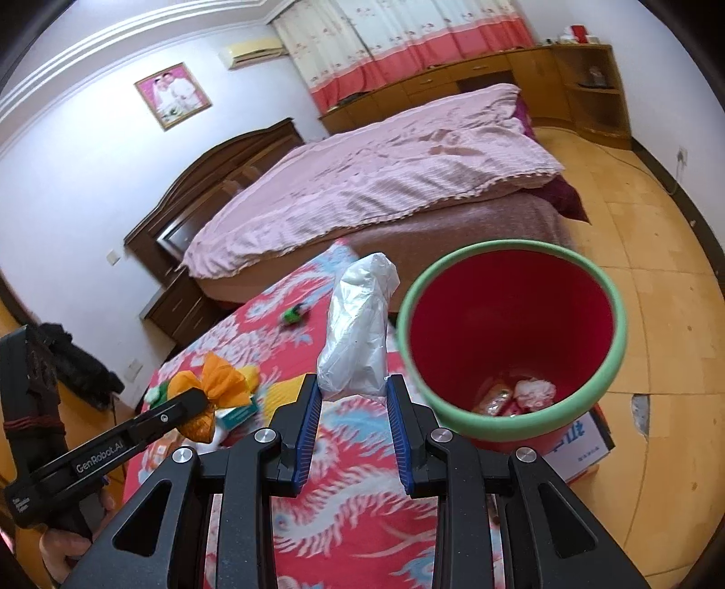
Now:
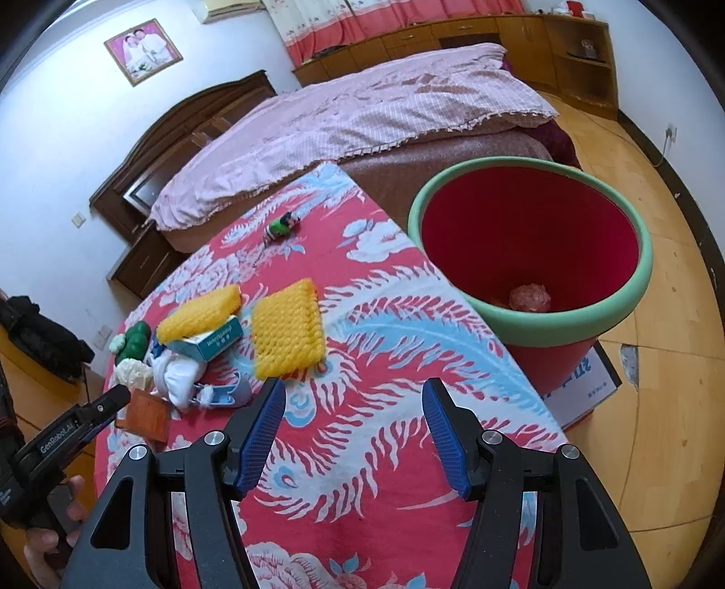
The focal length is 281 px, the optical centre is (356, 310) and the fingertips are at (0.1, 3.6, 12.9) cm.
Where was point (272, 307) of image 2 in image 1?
[281, 394]
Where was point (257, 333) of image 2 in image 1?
[268, 414]
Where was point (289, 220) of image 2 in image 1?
[299, 311]
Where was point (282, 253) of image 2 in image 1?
[294, 340]
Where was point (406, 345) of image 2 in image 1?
[374, 439]
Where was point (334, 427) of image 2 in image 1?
[317, 493]
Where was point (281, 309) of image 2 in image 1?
[287, 398]
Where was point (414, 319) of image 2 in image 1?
[383, 419]
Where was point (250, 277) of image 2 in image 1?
[267, 358]
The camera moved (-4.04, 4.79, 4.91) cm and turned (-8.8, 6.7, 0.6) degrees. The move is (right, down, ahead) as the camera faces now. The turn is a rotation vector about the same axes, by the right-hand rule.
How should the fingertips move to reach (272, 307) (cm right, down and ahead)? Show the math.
Match in image 1: (281, 394)
Lens distortion: too large to triangulate
Depth by eye ≈ 22.1 cm
Right of the camera ≈ -6.9 cm
Down from the camera ≈ -0.2 cm
Offset = (right, down, depth) - fingertips = (-6.9, -0.2, 22.1) - (0.1, 3.6, 12.9) = (-7.0, -3.8, 9.2) cm
Between the fingers? no
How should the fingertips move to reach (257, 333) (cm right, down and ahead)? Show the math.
Match in image 1: (268, 414)
Lens distortion: too large to triangulate
Depth by eye ≈ 21.4 cm
Right of the camera ≈ -7.9 cm
Down from the camera ≈ 1.8 cm
Offset = (right, down, depth) - fingertips = (-7.9, 1.8, 21.4) - (0.1, 3.6, 12.9) = (-8.0, -1.8, 8.5) cm
Between the fingers? no
